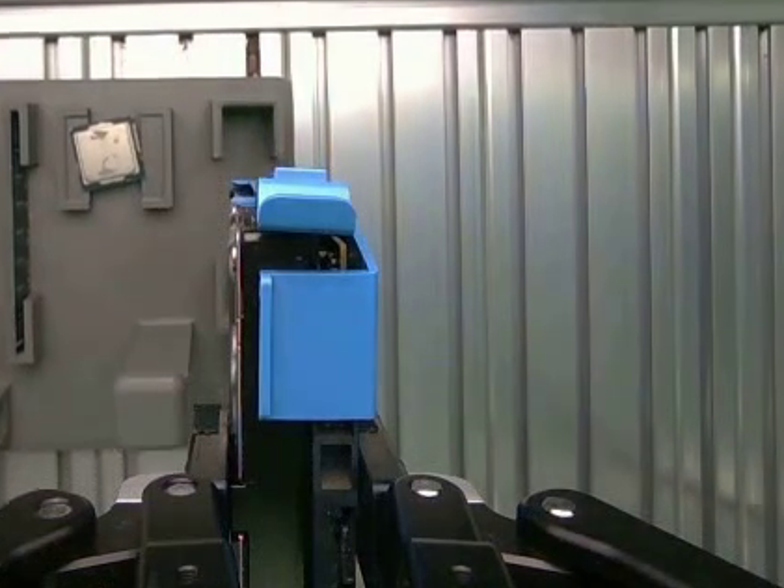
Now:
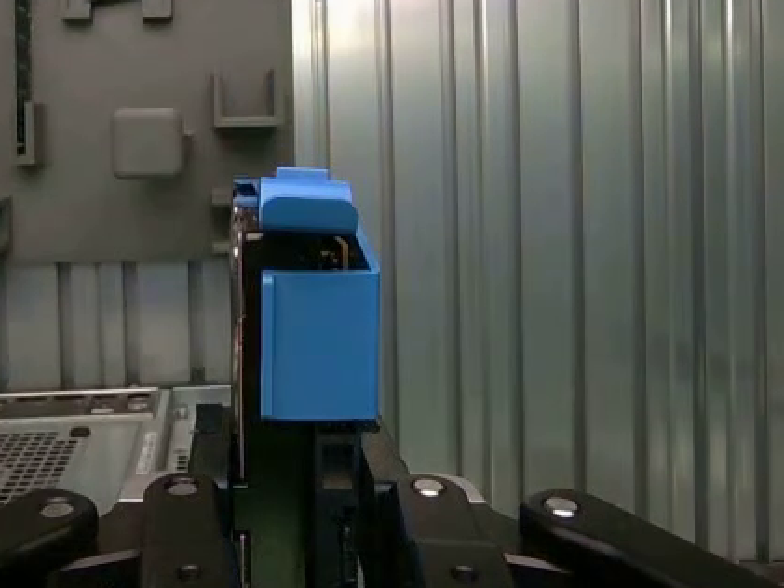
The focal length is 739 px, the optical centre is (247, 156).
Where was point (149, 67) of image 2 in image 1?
[150, 255]
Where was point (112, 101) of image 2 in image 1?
[113, 289]
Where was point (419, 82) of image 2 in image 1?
[425, 262]
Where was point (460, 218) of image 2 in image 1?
[467, 399]
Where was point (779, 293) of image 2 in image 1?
out of view
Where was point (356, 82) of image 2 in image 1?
hidden
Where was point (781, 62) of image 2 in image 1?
out of view
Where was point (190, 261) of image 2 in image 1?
[193, 446]
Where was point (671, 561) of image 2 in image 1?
on the gripper
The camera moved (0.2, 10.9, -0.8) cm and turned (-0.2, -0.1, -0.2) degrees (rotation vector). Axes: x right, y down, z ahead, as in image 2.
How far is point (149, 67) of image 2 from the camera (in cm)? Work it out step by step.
In image 1: (150, 255)
Lens distortion: small
With the camera's turn undone = (150, 255) rotated by (0.2, 0.1, 0.2) degrees = (151, 252)
Parallax in y = 252 - 67 = 185 px
Pixels from centre = 252 - 156 = 96 px
Depth = (focal length * move down - pixels from centre * move ahead) / parallax = (739 * 10.9 - 96 * (-0.8)) / 185 = (8055.1 - (-76.8)) / 185 = 8131.9 / 185 = 44.0 cm
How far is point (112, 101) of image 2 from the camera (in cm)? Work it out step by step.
In image 1: (113, 289)
Lens distortion: small
With the camera's turn undone = (113, 289) rotated by (0.2, 0.1, 0.2) degrees = (114, 286)
Parallax in y = 286 - 101 = 185 px
Pixels from centre = 286 - 156 = 130 px
Depth = (focal length * move down - pixels from centre * move ahead) / parallax = (739 * 10.9 - 130 * (-0.8)) / 185 = (8055.1 - (-104)) / 185 = 8159.1 / 185 = 44.1 cm
